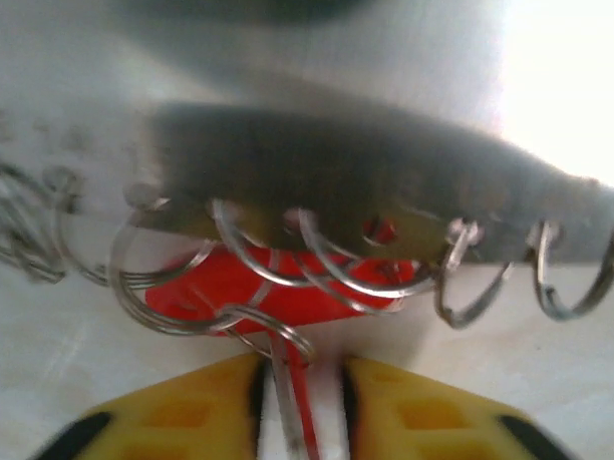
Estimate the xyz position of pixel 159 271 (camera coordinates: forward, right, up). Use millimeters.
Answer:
(67, -25, -7)

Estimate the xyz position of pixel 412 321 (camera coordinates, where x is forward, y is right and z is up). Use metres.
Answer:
(0.080, 0.021, -0.018)

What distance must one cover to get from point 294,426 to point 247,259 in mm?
61

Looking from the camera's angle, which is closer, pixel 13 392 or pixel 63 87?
pixel 63 87

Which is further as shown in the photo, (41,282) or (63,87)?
(41,282)

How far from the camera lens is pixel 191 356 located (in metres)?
0.092

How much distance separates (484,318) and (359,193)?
4.2 cm

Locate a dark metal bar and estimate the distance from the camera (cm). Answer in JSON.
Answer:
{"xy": [369, 178], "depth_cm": 5.5}

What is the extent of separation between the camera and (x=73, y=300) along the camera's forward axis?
8.0cm

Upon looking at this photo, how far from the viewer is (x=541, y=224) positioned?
59 millimetres

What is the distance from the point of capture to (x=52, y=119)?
0.054 m

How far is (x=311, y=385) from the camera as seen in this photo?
94 millimetres

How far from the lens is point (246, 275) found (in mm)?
68

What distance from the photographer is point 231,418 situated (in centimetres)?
6.4

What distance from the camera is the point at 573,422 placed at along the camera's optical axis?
106 mm

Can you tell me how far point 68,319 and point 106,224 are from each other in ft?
0.108

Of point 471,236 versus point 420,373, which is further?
point 420,373

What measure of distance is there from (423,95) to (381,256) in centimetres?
2.5
